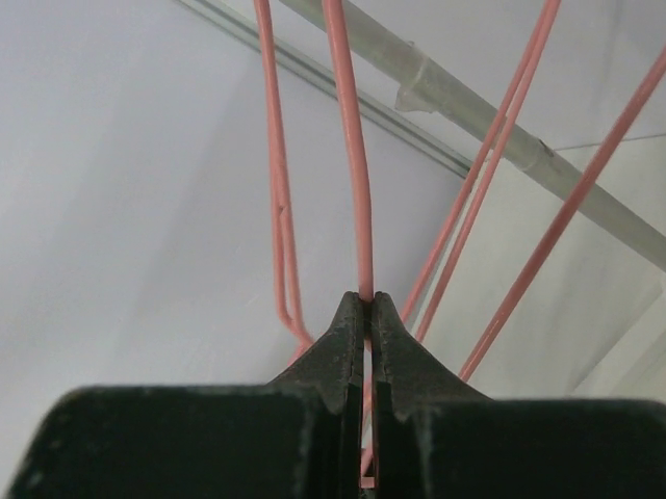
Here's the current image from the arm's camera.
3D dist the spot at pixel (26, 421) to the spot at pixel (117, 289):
9 in
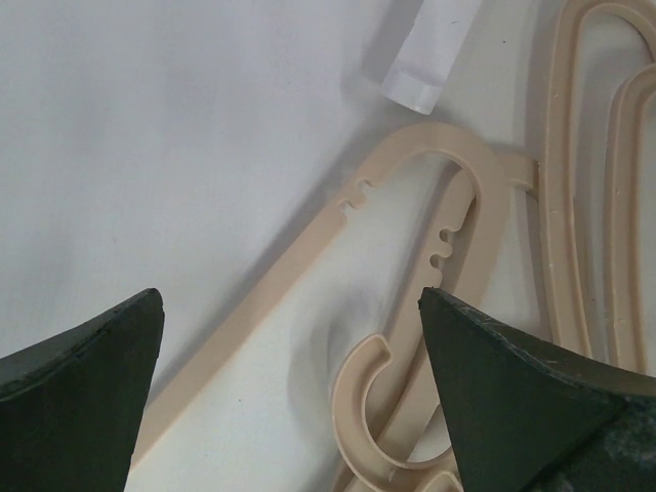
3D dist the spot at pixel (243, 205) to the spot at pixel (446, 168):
4 in
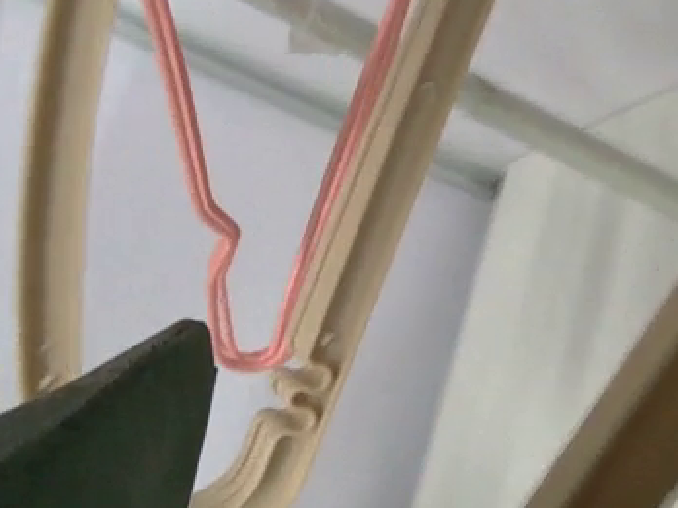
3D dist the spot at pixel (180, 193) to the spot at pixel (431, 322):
13 in
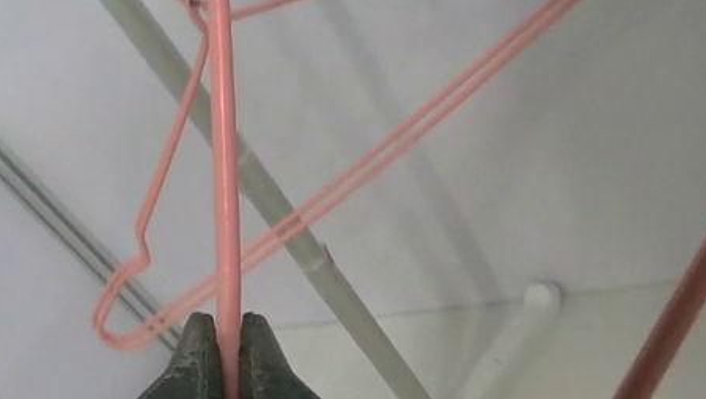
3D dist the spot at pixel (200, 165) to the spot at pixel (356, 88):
9 in
